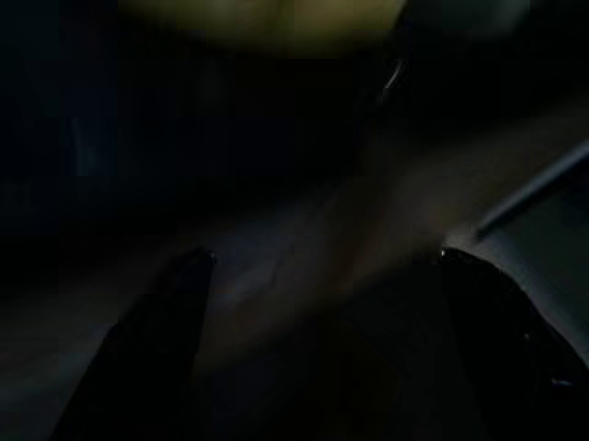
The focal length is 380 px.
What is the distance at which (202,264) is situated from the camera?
0.102 metres

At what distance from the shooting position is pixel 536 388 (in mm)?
65

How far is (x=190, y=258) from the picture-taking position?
0.322 ft
